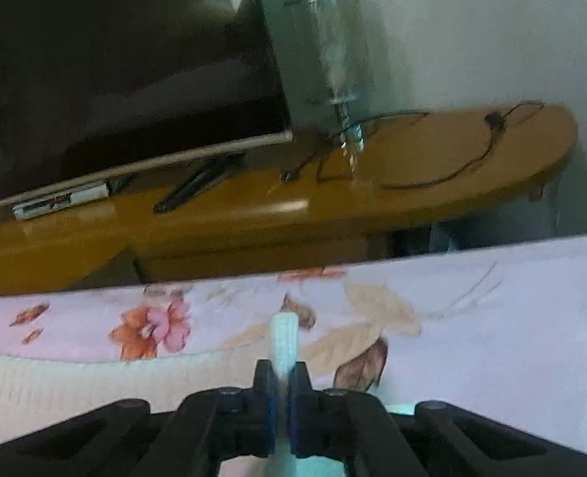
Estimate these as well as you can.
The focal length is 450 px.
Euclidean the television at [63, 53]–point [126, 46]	13.5 cm
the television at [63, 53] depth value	68.0 cm
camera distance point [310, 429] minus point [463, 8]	-64.5 cm
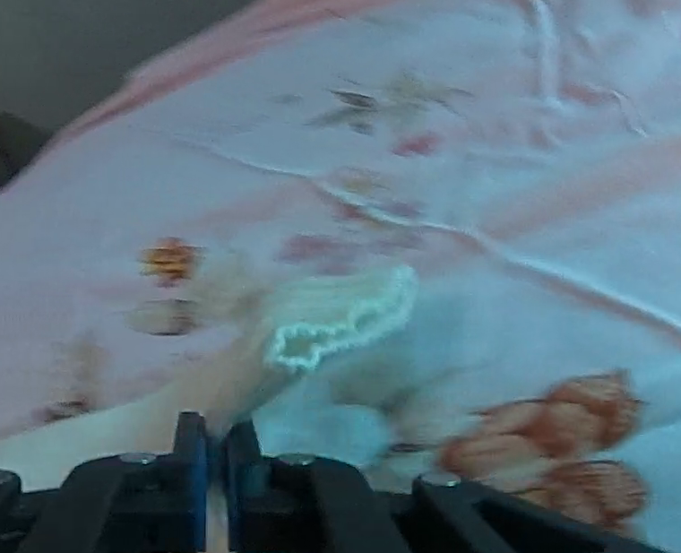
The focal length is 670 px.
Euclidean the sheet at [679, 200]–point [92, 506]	21.2 cm
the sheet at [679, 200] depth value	21.4 cm
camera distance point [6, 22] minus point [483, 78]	61.2 cm
